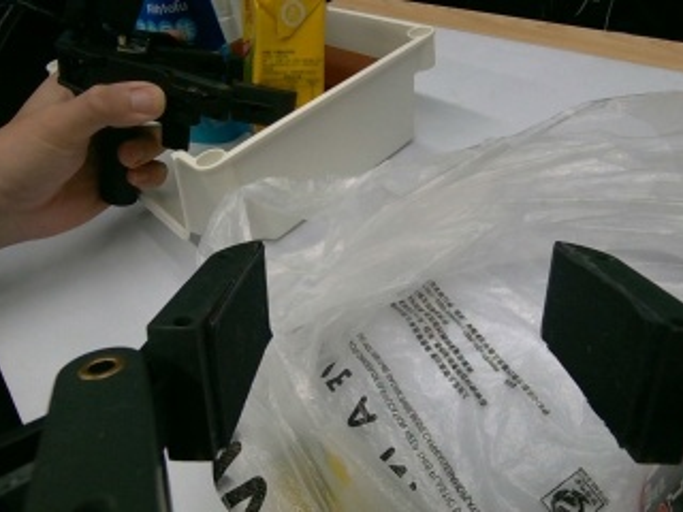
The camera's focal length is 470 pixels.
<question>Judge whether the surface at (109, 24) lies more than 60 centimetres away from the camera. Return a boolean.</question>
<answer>False</answer>
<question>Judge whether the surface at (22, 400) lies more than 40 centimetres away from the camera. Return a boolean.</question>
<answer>False</answer>
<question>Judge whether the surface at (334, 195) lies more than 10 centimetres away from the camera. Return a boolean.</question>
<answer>True</answer>
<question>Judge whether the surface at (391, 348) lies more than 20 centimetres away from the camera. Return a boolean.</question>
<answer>True</answer>
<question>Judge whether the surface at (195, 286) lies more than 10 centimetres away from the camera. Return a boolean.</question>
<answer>False</answer>
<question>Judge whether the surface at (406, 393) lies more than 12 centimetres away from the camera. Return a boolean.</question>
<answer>True</answer>
